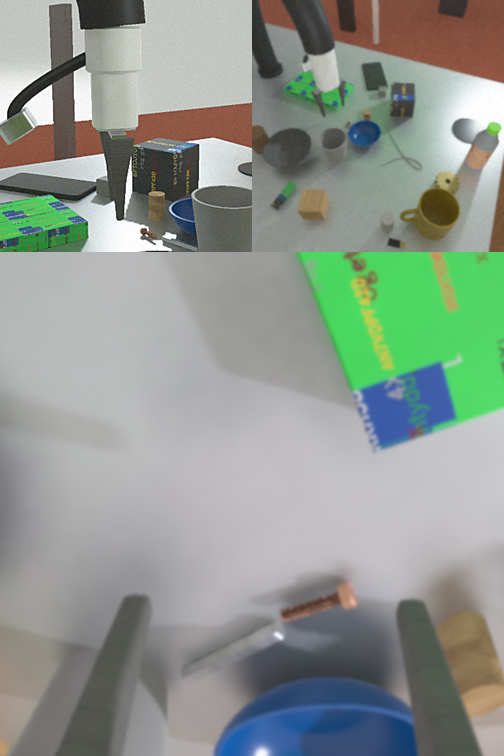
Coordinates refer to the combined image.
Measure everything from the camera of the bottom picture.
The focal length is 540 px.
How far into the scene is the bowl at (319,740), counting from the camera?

Somewhere near 24.7 cm.

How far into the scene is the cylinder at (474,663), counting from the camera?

Somewhere near 17.6 cm.

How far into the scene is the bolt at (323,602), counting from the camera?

Somewhere near 18.6 cm.

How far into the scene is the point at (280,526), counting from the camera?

Somewhere near 17.4 cm.

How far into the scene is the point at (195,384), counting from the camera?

Somewhere near 14.6 cm.

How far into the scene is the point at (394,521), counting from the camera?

Somewhere near 17.0 cm.

